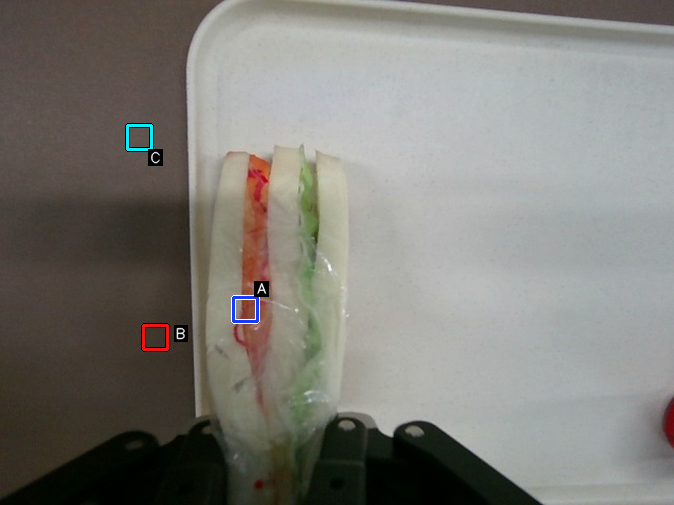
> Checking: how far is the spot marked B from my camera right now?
about 20.4 centimeters
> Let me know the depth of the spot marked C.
about 18.6 centimeters
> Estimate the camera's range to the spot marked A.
about 12.0 centimeters
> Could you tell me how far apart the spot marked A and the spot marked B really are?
about 10.9 centimeters
